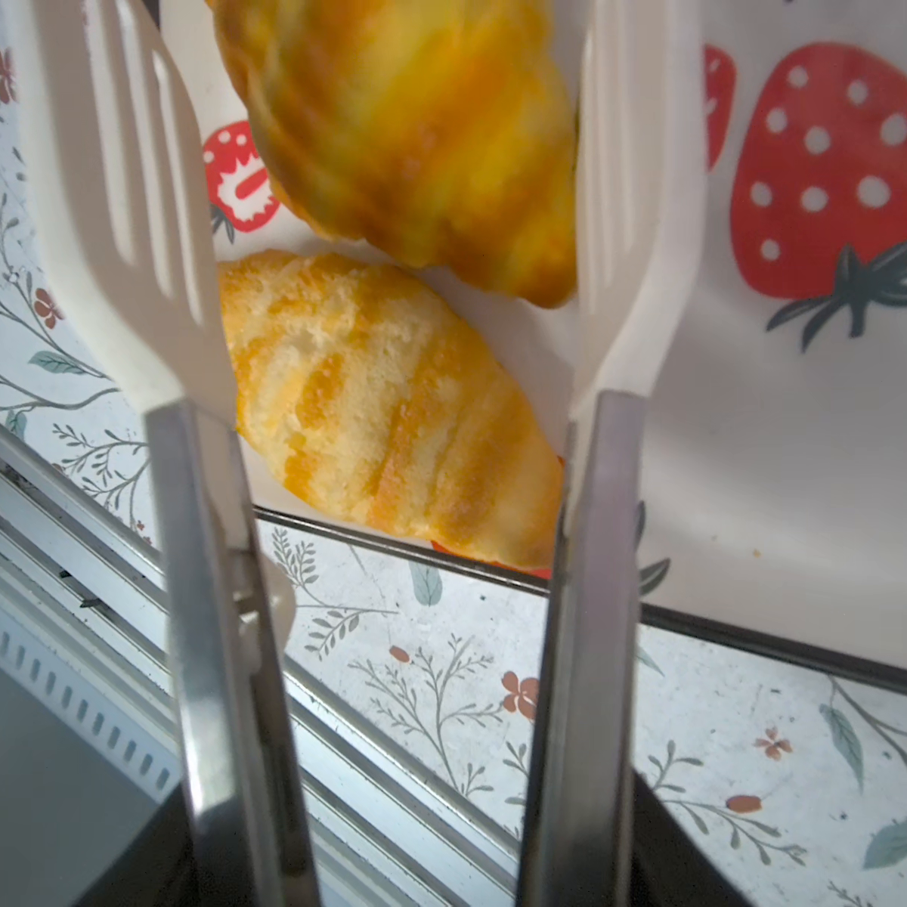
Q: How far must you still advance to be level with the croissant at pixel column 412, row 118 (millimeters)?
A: Around 61 mm forward.
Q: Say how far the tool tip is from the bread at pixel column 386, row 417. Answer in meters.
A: 0.06 m from the fingertips.
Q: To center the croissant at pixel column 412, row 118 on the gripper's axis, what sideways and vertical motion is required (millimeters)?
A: It's 1 mm right and 96 mm up in the gripper's frame.
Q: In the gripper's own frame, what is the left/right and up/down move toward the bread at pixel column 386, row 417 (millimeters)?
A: Aligning the claw with the bread at pixel column 386, row 417 in the tool frame takes 5 mm left and 36 mm up.
